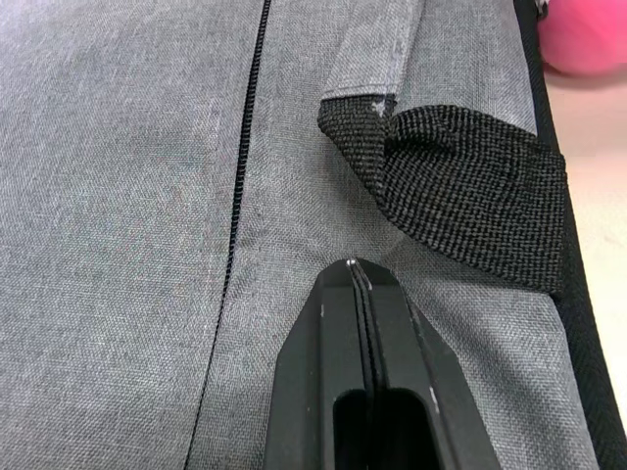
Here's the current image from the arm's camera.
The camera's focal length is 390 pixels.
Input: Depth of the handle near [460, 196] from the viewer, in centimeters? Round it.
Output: 9 cm from the camera.
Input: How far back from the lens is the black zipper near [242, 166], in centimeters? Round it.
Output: Roughly 11 cm from the viewpoint.
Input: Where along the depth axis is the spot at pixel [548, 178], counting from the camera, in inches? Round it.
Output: Depth: 4 in.
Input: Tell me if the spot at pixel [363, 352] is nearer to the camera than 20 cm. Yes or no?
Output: Yes.
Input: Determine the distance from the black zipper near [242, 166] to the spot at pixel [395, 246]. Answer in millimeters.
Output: Roughly 48 mm in a straight line.
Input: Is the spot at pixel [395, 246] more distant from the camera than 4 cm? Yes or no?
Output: Yes.
